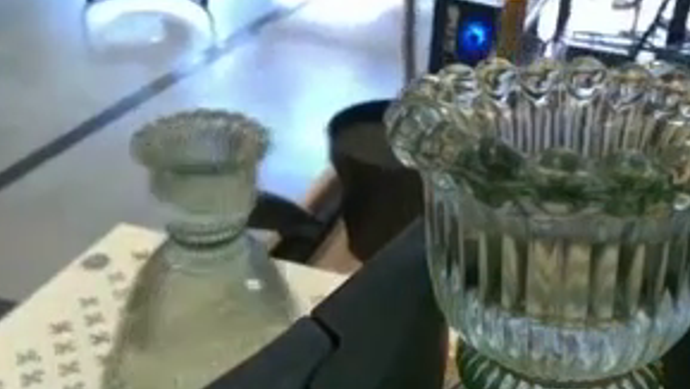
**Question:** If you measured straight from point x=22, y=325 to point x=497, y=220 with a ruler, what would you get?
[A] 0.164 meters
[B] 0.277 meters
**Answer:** B

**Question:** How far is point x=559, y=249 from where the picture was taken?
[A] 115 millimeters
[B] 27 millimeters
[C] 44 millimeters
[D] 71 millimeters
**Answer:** D

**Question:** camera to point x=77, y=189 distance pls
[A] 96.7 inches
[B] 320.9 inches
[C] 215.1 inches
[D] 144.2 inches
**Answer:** A

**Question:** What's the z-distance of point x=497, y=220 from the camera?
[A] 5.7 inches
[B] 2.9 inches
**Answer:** B

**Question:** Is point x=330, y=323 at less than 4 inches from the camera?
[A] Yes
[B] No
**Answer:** A

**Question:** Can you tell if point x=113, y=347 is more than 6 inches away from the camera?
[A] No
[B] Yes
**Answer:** B

